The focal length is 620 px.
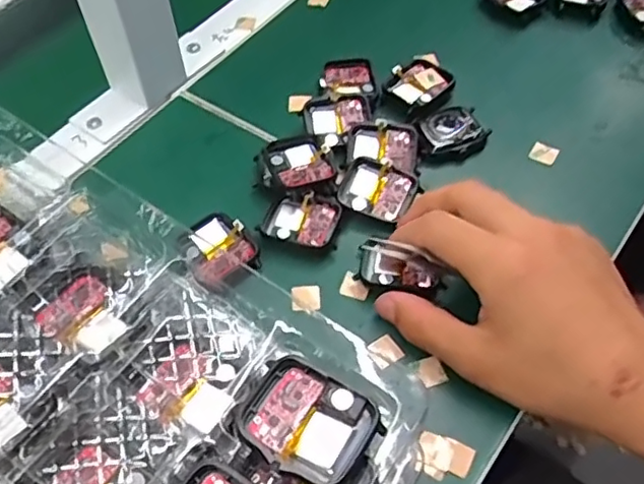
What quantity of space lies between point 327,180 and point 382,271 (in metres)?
0.067

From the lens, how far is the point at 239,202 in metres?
0.378

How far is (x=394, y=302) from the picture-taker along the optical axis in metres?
0.319

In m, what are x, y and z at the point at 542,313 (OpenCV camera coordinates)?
(0.096, 0.031, 0.273)

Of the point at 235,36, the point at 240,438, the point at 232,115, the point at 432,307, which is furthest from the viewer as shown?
the point at 235,36

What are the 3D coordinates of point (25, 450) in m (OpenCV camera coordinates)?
(-0.104, 0.073, 0.209)

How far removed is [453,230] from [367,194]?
8.6 centimetres

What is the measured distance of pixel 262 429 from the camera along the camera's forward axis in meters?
0.210

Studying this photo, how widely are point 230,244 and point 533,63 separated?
0.930 ft

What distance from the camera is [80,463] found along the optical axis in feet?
0.683

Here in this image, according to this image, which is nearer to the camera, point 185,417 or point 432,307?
point 185,417

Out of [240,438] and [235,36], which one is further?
[235,36]

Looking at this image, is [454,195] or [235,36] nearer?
[454,195]

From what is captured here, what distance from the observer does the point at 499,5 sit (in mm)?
481

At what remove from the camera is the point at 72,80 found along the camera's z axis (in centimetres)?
56.1

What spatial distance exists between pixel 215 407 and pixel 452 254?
0.437ft

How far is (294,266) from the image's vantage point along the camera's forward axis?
0.352m

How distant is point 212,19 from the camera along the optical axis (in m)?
0.489

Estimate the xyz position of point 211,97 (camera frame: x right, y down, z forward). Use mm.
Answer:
(-78, -102, 443)

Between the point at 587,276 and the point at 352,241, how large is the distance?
126 mm

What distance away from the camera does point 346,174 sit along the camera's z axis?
0.382 meters

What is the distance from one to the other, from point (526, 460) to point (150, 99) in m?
0.331

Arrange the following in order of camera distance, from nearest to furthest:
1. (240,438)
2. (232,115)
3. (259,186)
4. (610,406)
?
(240,438) → (610,406) → (259,186) → (232,115)
